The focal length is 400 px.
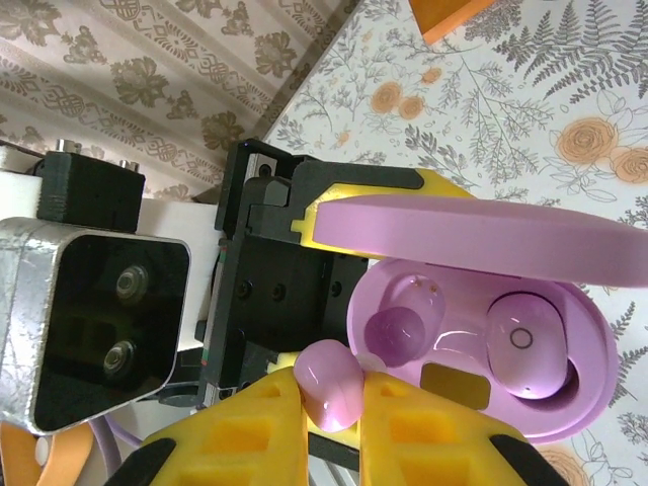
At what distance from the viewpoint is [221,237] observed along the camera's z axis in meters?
0.140

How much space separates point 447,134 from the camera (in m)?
0.394

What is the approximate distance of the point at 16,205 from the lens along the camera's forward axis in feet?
0.298

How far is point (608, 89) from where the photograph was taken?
313 mm

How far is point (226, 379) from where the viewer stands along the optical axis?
126mm

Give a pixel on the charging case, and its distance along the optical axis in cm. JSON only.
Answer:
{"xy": [476, 228], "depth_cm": 5.8}

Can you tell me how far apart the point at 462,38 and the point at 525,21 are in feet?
0.204

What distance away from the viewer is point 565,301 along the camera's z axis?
0.081 metres

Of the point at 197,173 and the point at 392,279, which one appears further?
the point at 197,173

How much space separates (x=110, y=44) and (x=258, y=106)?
0.219 metres

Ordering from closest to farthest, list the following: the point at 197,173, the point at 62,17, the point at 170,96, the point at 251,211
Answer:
the point at 251,211 < the point at 62,17 < the point at 170,96 < the point at 197,173

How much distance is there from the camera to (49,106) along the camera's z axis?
1.588ft

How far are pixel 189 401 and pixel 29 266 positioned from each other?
9.0cm

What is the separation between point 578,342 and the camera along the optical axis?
80 millimetres

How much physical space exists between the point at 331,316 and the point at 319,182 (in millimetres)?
62

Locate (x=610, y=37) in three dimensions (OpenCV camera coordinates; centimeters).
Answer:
(23.4, -16.9, 32.3)

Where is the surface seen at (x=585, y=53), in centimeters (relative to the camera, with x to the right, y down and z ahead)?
(22.0, -16.1, 33.1)

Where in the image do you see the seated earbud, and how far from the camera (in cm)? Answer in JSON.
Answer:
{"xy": [521, 342], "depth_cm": 7.9}

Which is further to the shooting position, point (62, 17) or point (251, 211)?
point (62, 17)
